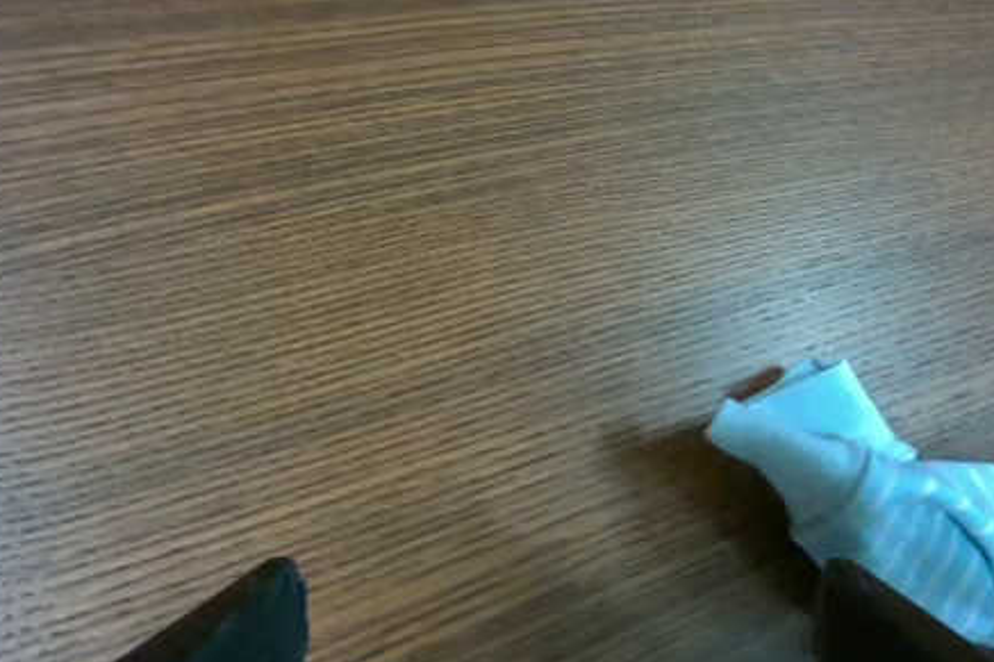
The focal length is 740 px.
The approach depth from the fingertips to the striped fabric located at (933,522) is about 71 mm.
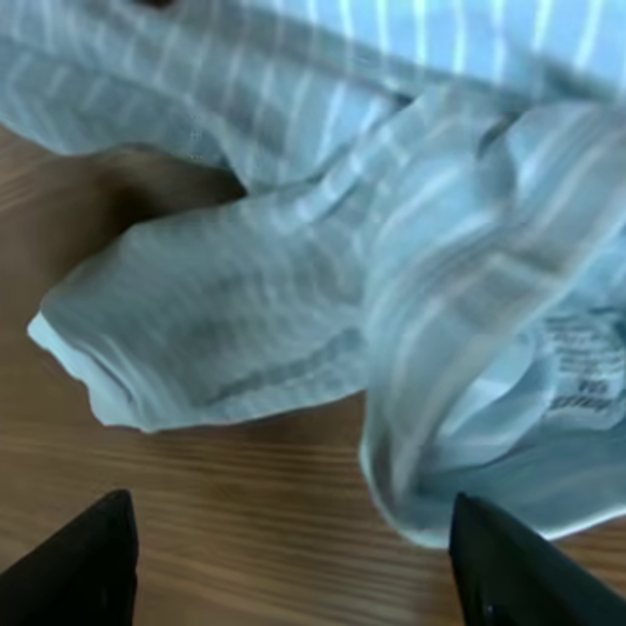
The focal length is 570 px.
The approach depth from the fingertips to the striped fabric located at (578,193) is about 28 mm.
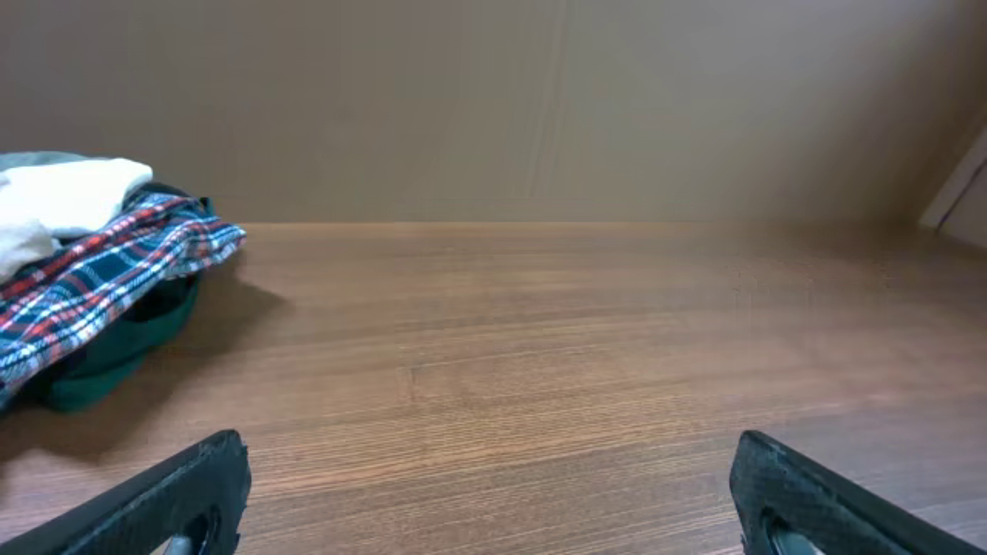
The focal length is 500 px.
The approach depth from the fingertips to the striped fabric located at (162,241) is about 254 mm.
